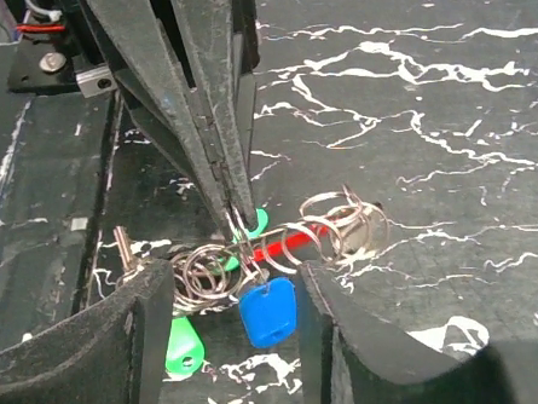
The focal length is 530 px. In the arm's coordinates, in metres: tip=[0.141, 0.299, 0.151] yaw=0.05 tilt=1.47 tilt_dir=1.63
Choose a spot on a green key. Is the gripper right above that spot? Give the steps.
Green key: pixel (185, 348)
Spot straight below the gripper: (265, 396)
Gap right in the picture ≈ -0.041 m
Gap up in the picture ≈ 0.024 m
Picture right, in the arm's axes = (cos(yaw), sin(yaw)) = (cos(0.05), sin(0.05)) = (0.999, 0.050)
Picture up, in the arm's axes = (-sin(yaw), cos(yaw)) = (-0.050, 0.999)
Move = gap right * picture right + gap up * picture up = -0.041 * (0.999, 0.050) + 0.024 * (-0.050, 0.999) = (-0.042, 0.022) m
Target = tip + move = (0.141, 0.299) + (-0.042, 0.022) = (0.099, 0.321) m
Distance to move = sqrt((-0.042)^2 + 0.022^2) = 0.047 m
Lined up (within 0.02 m)? 0.047 >= 0.02, so no
